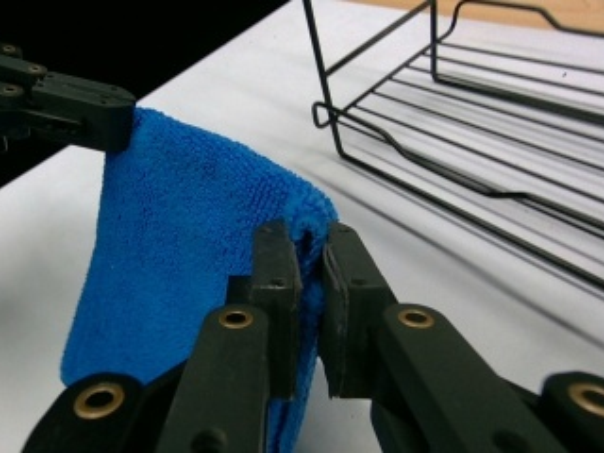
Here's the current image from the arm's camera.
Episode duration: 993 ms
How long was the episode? The episode lasted 993 ms.
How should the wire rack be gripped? Close the jaws around one wire.
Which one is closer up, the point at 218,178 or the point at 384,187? Should be the point at 218,178.
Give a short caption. Robot grippers hold a blue cloth near a black wire rack on a white surface.
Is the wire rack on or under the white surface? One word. On
